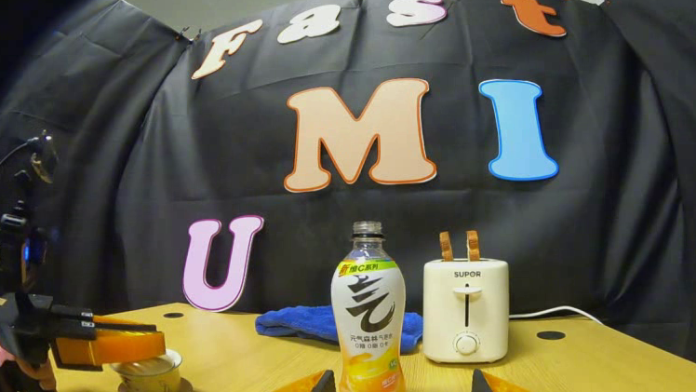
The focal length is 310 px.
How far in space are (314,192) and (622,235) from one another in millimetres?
877

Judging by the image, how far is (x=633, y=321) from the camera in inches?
18.97

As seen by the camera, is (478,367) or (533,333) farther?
(533,333)

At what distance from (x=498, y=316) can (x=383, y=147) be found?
55.9 cm

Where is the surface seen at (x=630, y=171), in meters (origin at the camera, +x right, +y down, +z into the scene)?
(0.795, -0.134, 0.583)

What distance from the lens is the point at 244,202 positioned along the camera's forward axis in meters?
0.902

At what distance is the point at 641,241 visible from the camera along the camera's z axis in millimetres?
528

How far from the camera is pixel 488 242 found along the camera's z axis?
669mm

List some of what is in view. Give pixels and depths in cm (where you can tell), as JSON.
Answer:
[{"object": "folded blue towel", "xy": [317, 323], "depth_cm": 50.8}, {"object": "white toaster", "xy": [464, 311], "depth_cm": 35.8}, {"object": "capped water bottle", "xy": [369, 325]}, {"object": "teacup", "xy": [149, 377]}]

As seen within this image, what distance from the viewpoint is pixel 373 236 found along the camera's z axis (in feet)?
0.849

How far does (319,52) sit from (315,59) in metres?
0.036

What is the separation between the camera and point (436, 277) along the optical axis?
39.1 cm

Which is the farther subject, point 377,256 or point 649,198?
point 649,198

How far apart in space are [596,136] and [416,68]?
0.574 m

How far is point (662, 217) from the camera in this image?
511 millimetres

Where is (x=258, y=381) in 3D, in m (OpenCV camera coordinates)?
(-0.139, 0.270, 0.321)

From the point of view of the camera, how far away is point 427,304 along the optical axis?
1.300 ft
